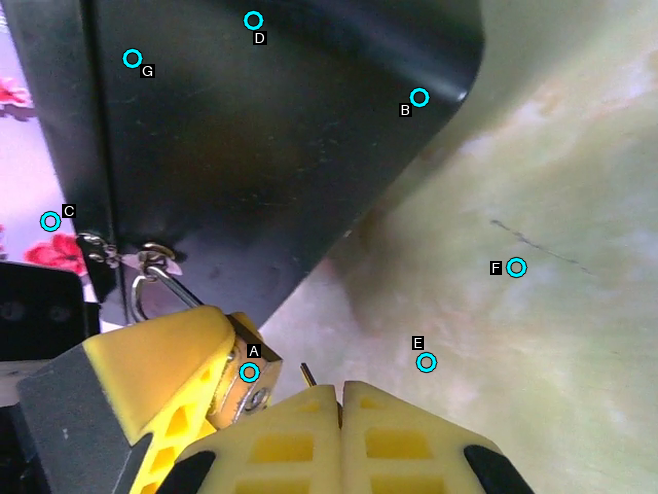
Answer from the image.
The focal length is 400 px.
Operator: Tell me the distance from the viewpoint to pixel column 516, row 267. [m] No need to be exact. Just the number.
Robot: 0.13
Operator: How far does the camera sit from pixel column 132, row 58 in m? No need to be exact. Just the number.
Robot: 0.08
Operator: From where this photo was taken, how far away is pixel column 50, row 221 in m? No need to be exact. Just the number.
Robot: 0.61
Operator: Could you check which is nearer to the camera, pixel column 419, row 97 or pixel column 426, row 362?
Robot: pixel column 419, row 97
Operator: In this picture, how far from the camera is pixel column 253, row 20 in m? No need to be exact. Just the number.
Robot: 0.07
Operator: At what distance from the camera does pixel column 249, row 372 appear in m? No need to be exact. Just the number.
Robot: 0.12
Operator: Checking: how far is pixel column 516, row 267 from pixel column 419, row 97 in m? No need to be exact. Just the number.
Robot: 0.07
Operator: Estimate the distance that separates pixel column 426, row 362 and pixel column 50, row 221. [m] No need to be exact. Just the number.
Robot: 0.66
